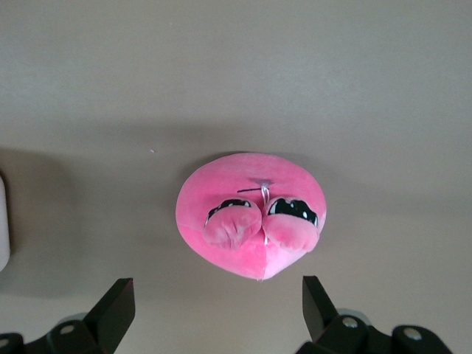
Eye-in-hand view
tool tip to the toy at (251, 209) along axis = 87 mm
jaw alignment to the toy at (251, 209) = 24 mm to the right / 22 mm up
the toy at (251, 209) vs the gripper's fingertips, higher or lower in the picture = higher
